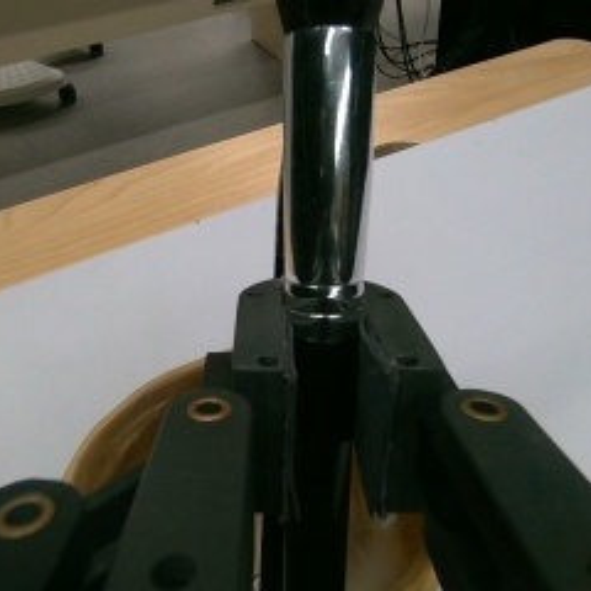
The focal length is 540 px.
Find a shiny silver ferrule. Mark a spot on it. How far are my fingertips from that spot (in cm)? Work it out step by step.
Where the fingertips would meet: pixel (308, 330), depth ≈ 11.4 cm
Shiny silver ferrule: pixel (328, 70), depth ≈ 8.6 cm
Ahead = object depth - fingertip depth = 8.6 - 11.4 = -2.8 cm
Right of the fingertips ≈ 0.1 cm
Down from the fingertips ≈ -4.4 cm
Straight-line distance = sqrt(ahead^2 + right^2 + down^2) = sqrt((-2.8)^2 + 0.1^2 + (-4.4)^2) = 5.2 cm
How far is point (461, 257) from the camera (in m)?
0.252
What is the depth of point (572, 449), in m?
0.184
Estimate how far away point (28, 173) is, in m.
1.420
